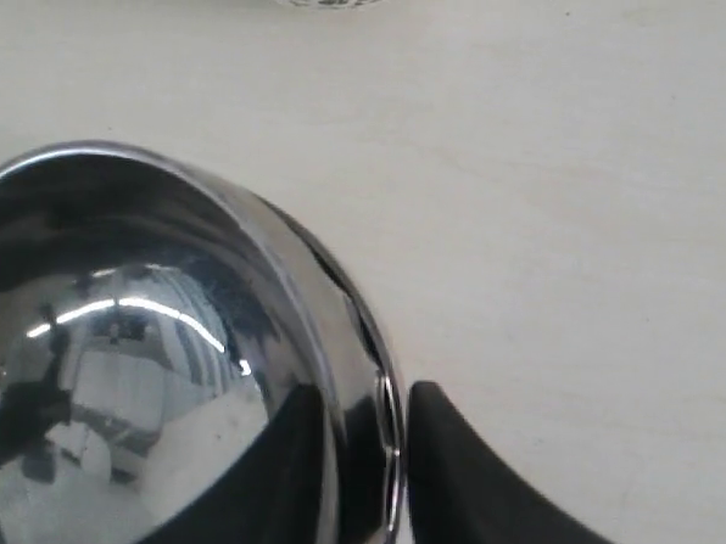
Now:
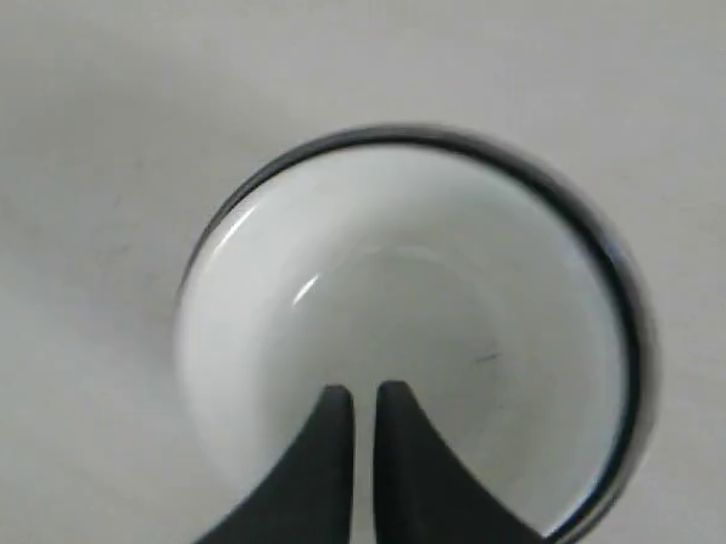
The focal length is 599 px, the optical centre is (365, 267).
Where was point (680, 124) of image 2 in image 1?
[486, 76]
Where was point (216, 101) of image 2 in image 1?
out of view
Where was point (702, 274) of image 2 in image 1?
[544, 256]
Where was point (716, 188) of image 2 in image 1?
[542, 145]
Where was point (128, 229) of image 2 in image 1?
out of view
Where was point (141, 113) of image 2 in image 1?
out of view
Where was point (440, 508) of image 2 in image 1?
on the gripper
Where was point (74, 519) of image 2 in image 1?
out of view
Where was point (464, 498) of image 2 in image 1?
on the gripper
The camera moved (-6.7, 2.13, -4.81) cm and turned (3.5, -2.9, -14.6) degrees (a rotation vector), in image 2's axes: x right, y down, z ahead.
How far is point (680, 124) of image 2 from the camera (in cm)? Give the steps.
In image 1: (486, 76)
Lens distortion: small
With the camera's turn undone = (486, 76) rotated by (-3.5, 2.9, 14.6) degrees = (555, 153)
Parallax in x = 555 - 680 = -125 px
Pixels from centre = 555 - 365 = 190 px
Depth = (focal length × move right - pixels from centre × move ahead) / parallax = (599 × (-6.7) - 190 × (-4.81)) / (-125) = (-4013.3 - (-913.9)) / (-125) = -3099.4 / (-125) = 24.8 cm
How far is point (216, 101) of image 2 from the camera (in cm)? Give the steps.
In image 1: out of view, so can't triangulate
Estimated depth ≈ 30.2 cm
